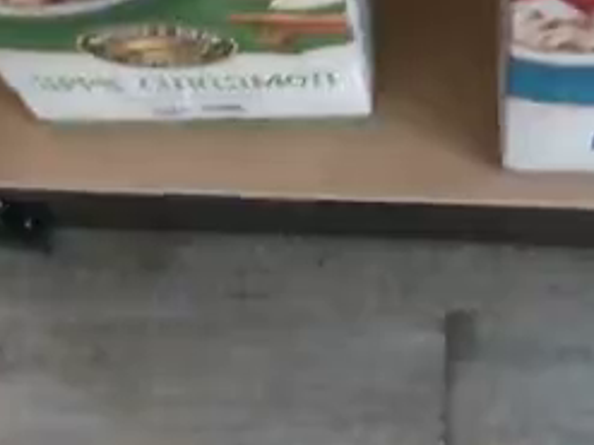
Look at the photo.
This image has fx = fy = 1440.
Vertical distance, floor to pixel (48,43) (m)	0.168
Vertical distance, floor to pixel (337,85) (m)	0.121
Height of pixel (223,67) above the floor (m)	0.145
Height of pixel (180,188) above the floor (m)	0.080
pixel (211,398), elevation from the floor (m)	0.000
